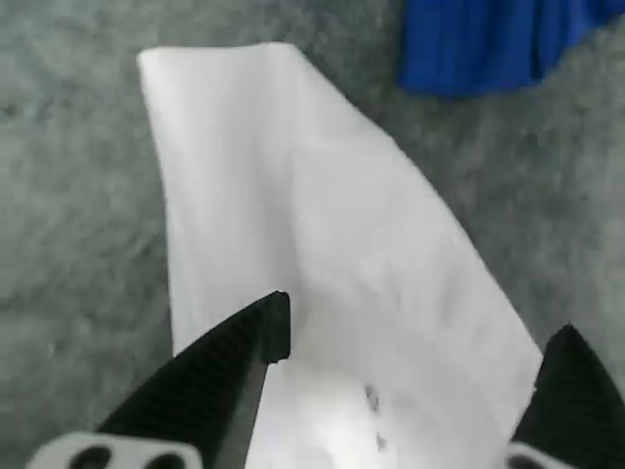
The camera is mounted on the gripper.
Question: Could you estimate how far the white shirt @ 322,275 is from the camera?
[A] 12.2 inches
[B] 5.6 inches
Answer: [B]

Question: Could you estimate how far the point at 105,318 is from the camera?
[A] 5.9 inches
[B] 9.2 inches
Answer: [A]

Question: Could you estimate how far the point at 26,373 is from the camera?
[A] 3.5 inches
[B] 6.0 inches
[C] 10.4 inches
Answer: [B]

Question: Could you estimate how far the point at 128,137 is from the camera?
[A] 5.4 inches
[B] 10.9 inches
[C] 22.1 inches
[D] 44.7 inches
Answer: [A]

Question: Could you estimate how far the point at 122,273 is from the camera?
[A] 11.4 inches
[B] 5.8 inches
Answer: [B]

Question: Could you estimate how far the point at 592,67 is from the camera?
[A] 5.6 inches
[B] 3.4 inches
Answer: [A]

